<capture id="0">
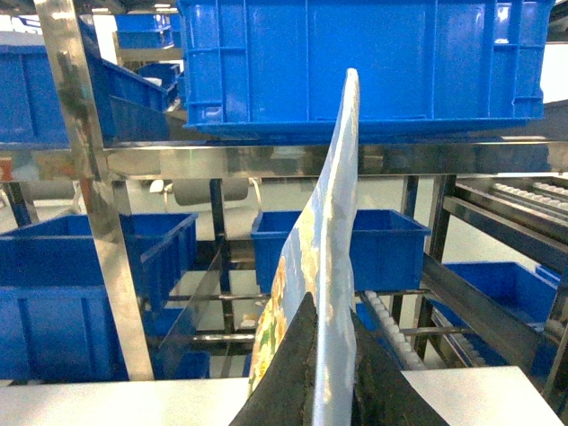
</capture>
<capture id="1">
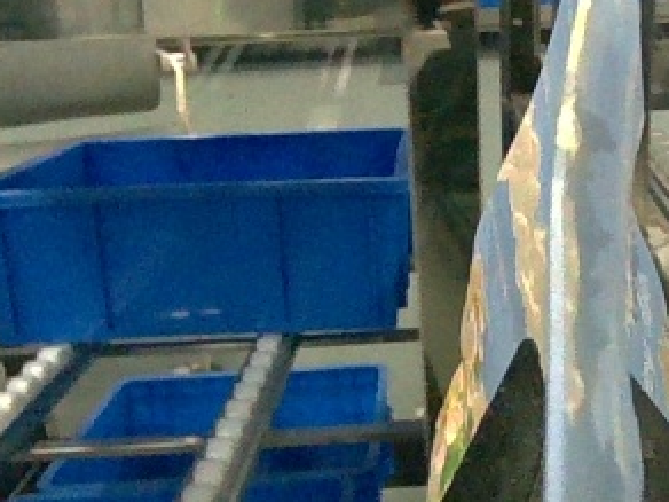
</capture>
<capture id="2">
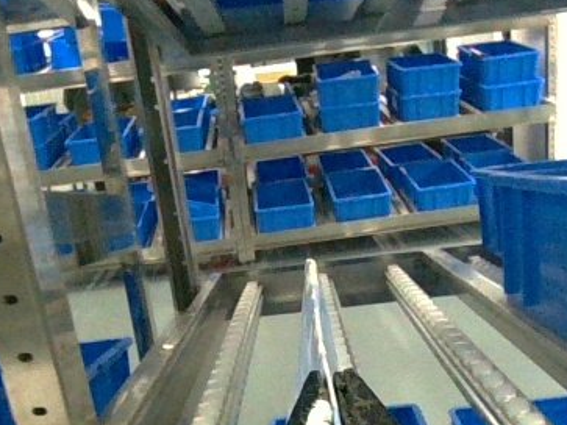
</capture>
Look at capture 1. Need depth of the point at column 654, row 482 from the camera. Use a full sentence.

From where the picture was taken, the point at column 654, row 482 is about 7.5 centimeters away.

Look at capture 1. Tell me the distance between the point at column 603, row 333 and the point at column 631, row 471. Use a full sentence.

The real-world distance between the point at column 603, row 333 and the point at column 631, row 471 is approximately 1.4 centimeters.

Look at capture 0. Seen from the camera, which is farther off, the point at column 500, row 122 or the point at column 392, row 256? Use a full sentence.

Between the point at column 392, row 256 and the point at column 500, row 122, the one that lies farther from the camera is the point at column 392, row 256.

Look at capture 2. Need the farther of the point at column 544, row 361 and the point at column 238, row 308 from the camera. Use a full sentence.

Between the point at column 238, row 308 and the point at column 544, row 361, the one that lies farther from the camera is the point at column 238, row 308.

